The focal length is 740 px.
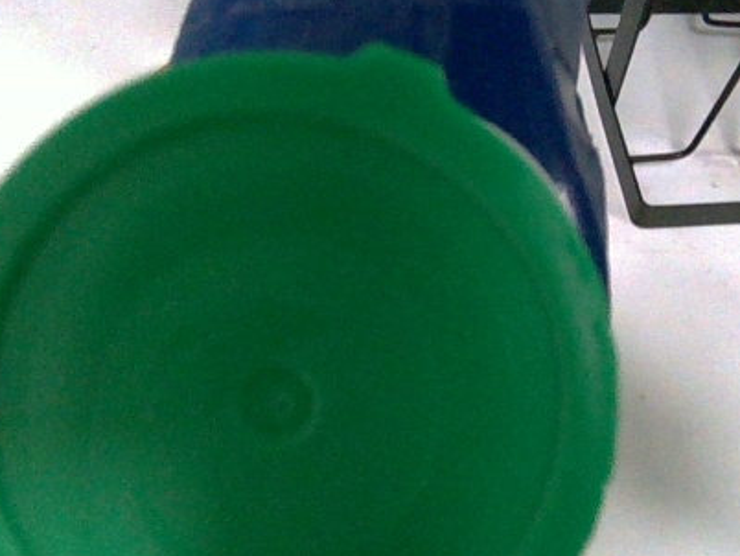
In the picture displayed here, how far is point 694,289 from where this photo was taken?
0.264 m

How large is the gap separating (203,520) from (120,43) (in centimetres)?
33.1

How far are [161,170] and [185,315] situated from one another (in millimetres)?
11

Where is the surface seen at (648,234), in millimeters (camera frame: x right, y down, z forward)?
(108, -17, 278)

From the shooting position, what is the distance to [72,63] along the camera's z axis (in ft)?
1.106

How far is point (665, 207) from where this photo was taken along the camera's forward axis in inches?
10.88

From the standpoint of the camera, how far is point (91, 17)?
353 mm

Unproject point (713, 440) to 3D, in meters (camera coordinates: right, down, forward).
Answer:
(0.112, 0.053, 0.233)

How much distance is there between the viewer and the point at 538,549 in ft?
0.168

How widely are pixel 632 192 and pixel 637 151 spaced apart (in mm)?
26

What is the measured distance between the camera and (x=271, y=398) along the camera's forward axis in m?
0.056

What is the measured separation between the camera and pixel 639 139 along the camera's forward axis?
0.982 feet

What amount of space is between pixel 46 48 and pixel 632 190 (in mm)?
267

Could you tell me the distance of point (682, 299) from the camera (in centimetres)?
26.2

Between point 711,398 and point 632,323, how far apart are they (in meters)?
0.036

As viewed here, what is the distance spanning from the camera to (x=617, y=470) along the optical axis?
0.228m

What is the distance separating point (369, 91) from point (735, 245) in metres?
0.264

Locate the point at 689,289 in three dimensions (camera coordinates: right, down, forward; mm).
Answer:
(118, 4, 264)
